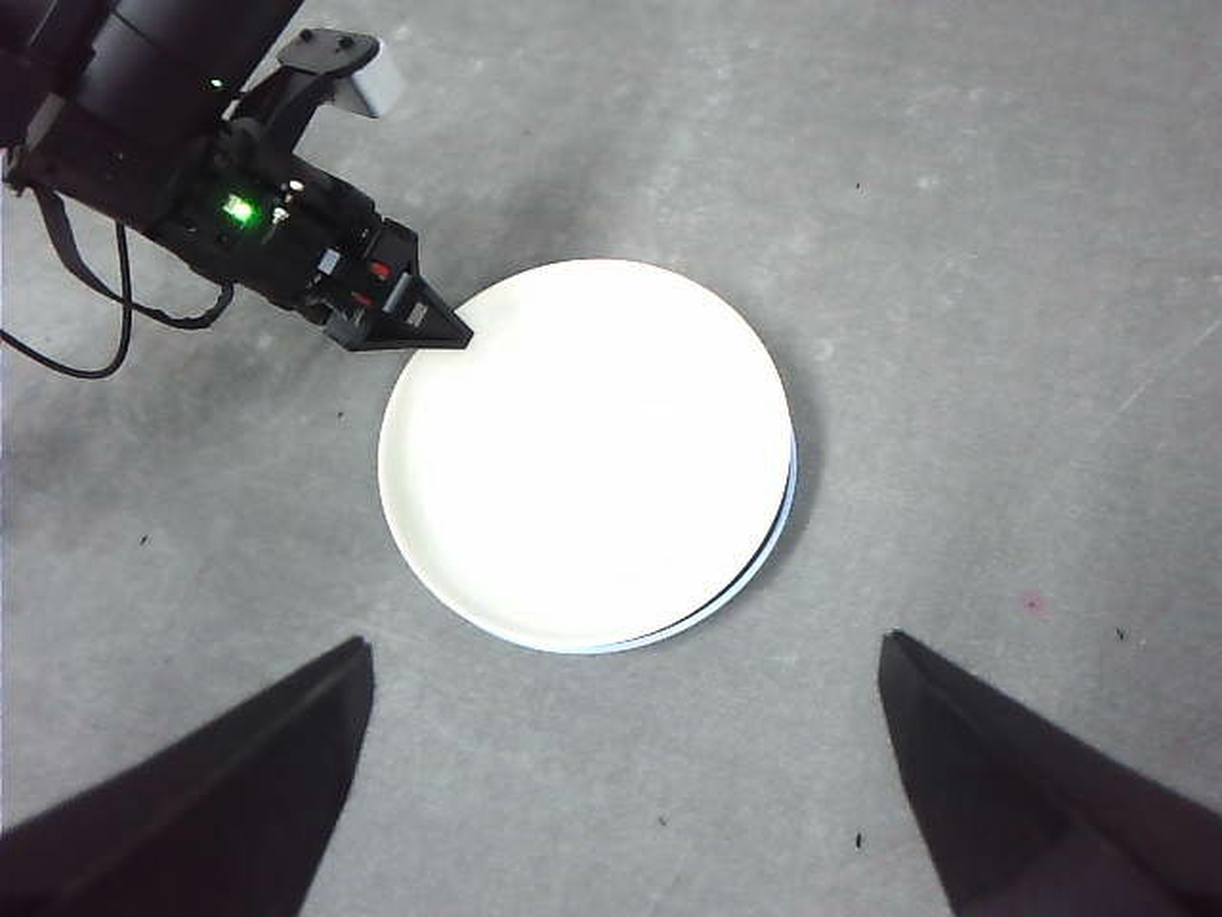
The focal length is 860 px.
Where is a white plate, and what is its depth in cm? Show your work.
Position in the image: (583, 467)
Edge pixels: (442, 601), (731, 312)
Size in pixels = √((731 − 442)² + (601 − 312)²) = 409 px
Real size ≈ 21.0 cm
Distance = focal length × real size / size in pixels = 860 × 21.0 / 409 = 44.2 cm
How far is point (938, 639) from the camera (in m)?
0.39
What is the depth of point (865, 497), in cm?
43.1
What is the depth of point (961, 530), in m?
0.42
